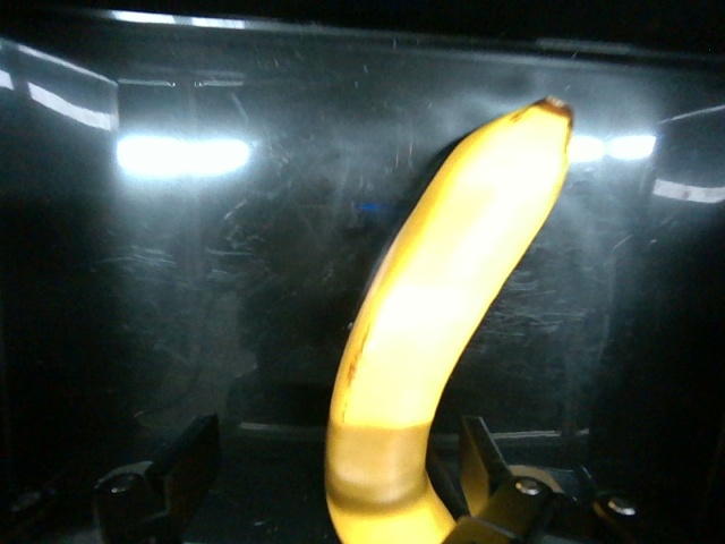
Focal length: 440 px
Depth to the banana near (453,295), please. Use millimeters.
approx. 128 mm
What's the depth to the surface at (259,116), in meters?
approx. 0.159 m
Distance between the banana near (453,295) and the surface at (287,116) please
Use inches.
approx. 3.5 in
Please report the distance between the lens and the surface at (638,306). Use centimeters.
approx. 16.6 cm
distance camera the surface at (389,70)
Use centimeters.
approx. 15.4 cm
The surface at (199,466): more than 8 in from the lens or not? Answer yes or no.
no
